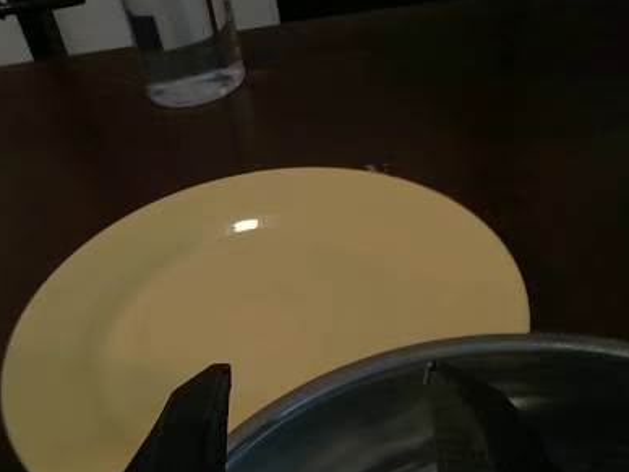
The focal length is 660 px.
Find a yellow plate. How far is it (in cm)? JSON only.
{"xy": [284, 274], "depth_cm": 29.2}
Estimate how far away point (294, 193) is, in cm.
32.8
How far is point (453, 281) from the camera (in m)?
0.261
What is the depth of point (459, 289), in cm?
25.6
